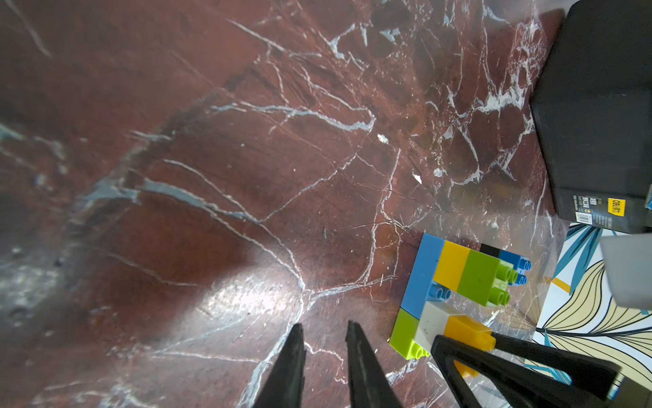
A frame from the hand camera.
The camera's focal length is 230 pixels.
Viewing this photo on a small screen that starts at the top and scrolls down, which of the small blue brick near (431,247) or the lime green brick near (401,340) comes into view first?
The small blue brick
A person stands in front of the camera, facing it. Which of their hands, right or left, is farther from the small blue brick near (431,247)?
Right
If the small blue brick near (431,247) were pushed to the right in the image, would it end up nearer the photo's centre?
No
